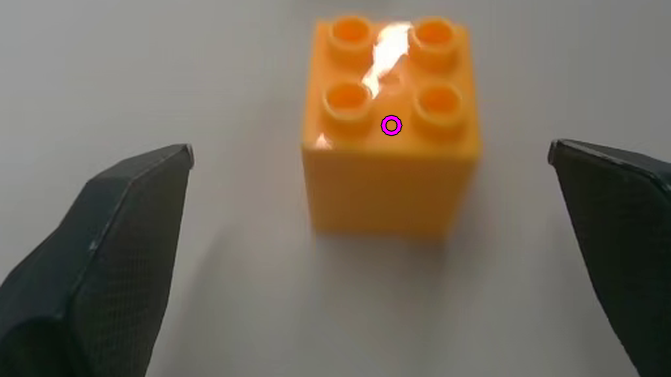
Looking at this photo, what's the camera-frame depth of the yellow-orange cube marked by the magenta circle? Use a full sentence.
The z-distance from the camera to the yellow-orange cube marked by the magenta circle is 3.6 inches.
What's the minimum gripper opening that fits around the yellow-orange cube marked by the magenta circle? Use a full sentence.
The width across the yellow-orange cube marked by the magenta circle works out to 1.2 inches.
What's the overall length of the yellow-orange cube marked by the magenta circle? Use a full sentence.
At its longest, the yellow-orange cube marked by the magenta circle measures roughly 1.8 inches.
